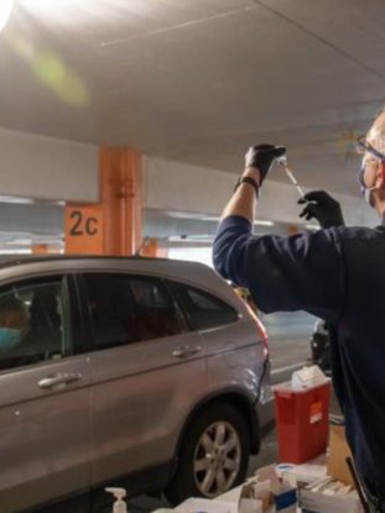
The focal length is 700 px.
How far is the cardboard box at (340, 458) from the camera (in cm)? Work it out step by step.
Opposite edges: (336, 423), (343, 483)
True span: about 23.6 cm
Span in the image = sqrt((343 - 336)^2 + (483 - 423)^2) = 60 px
Distance from the camera = focal length * true span / span in the image = 700 * 23.6 / 60 = 275.3 cm
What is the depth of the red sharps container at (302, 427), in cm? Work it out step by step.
Opposite edges: (303, 388), (303, 463)
True span: about 34.2 cm
Span in the image = 463 - 388 = 75 px
Distance from the camera = focal length * true span / span in the image = 700 * 34.2 / 75 = 319.2 cm
